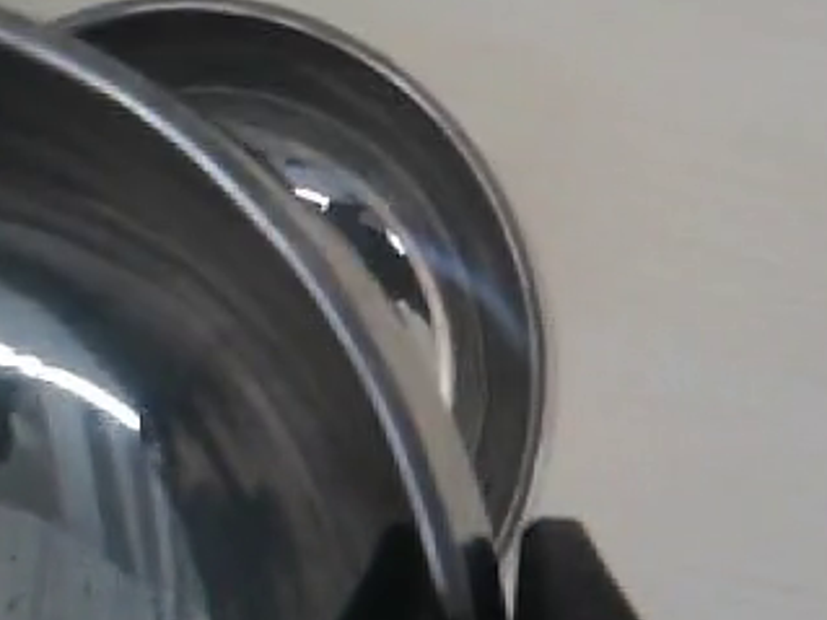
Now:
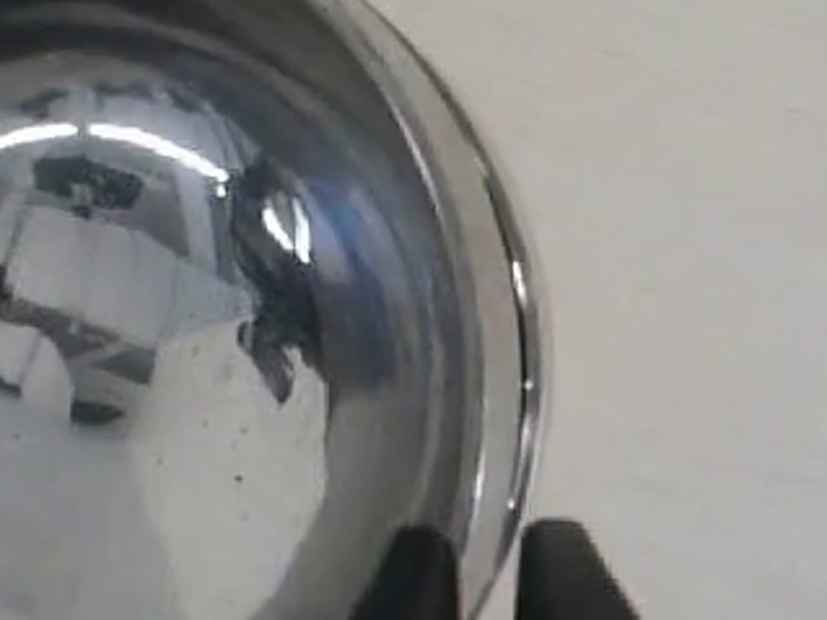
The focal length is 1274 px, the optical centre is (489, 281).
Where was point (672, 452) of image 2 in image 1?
[641, 554]
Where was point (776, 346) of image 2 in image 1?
[725, 456]
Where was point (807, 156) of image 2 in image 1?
[741, 292]
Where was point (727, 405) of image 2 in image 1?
[685, 510]
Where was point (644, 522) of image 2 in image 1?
out of view
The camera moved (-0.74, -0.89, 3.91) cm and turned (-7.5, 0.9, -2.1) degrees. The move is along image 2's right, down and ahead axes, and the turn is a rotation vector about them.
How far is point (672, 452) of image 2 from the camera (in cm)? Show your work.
Match in image 1: (641, 554)
Lens distortion: small
With the camera's turn undone = (641, 554) rotated by (7.5, -0.9, 2.1) degrees = (611, 388)
Disparity in y = 388 - 452 = -64 px
Pixels from centre = 388 - 281 = 107 px
Depth = (focal length * move down - pixels from centre * move ahead) / disparity = (1274 * (-0.89) - 107 * 3.91) / (-64) = (-1133.86 - 418.37) / (-64) = -1552.23 / (-64) = 24.3 cm
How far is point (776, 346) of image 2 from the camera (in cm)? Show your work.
Match in image 1: (725, 456)
Lens distortion: small
With the camera's turn undone = (725, 456) rotated by (7.5, -0.9, 2.1) degrees = (699, 296)
Disparity in x = 699 - 776 = -77 px
Pixels from centre = 699 - 489 = 210 px
Depth = (focal length * move right - pixels from centre * move ahead) / disparity = (1274 * (-0.74) - 210 * 3.91) / (-77) = (-942.76 - 821.1) / (-77) = -1763.86 / (-77) = 22.9 cm
